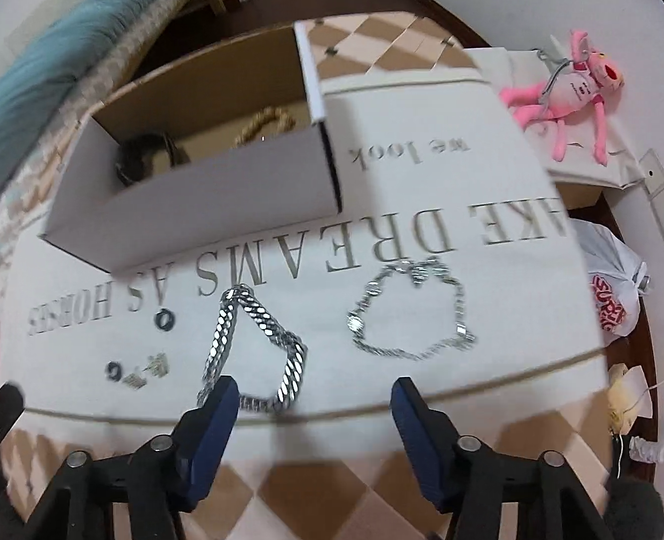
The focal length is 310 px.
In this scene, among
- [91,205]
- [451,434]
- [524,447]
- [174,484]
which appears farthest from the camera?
[91,205]

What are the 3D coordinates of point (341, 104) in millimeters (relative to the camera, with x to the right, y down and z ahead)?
(9, -129, 215)

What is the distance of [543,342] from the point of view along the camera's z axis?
0.447 feet

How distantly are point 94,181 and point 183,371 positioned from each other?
6.34 inches

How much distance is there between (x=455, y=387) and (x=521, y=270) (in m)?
0.077

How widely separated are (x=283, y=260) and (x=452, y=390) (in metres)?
0.114

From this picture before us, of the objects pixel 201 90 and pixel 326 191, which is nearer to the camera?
pixel 326 191

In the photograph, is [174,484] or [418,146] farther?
[418,146]

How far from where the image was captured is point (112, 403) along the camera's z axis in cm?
15.3

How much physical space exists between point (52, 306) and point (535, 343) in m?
0.368

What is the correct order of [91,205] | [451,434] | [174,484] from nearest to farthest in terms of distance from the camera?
[174,484]
[451,434]
[91,205]

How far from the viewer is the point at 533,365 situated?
133 mm

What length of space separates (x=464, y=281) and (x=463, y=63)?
0.224m

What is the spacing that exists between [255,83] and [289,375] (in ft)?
0.671

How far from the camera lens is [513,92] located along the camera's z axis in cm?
50.7

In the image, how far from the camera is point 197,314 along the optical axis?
16.7cm

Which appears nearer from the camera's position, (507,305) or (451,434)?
(451,434)

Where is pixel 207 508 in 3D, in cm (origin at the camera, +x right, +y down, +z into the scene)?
(-7.0, 13.4, 12.4)

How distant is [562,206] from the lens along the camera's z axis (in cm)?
16.3

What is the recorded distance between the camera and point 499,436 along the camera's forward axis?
12.3 cm

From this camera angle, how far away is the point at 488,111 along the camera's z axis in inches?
7.81

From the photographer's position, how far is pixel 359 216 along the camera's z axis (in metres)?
0.175

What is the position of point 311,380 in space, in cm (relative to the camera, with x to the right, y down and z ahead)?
(-1.0, 5.5, 14.6)
